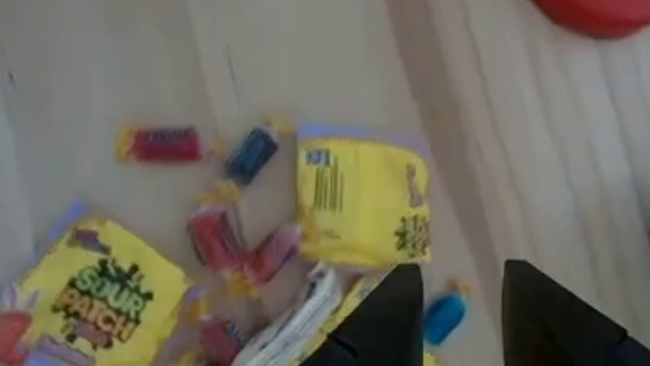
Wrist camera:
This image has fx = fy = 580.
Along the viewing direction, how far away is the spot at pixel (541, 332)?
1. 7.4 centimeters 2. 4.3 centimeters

1

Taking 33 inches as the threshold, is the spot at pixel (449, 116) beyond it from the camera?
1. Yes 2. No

2

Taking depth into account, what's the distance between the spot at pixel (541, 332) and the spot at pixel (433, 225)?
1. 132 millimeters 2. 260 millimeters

2

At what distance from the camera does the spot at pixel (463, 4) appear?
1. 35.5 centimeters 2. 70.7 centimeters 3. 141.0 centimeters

1

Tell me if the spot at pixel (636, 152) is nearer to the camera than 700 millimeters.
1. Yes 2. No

1

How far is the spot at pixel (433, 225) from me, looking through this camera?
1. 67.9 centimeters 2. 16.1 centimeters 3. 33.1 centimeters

3

